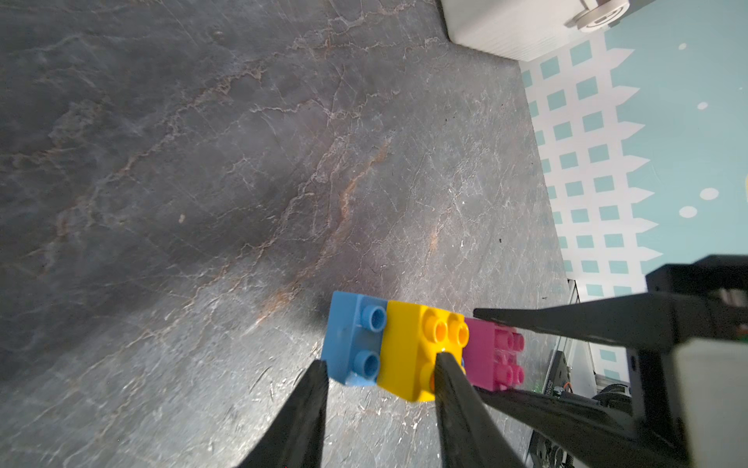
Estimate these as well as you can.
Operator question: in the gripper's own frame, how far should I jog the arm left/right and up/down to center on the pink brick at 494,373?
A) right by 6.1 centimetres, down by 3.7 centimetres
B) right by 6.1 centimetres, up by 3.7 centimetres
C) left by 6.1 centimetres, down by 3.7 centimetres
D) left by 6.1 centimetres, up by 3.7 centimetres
A
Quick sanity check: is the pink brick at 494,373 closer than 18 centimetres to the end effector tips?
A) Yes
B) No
A
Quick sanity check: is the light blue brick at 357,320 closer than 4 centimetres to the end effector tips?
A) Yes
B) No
A
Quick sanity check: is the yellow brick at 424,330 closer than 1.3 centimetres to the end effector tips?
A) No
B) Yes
A
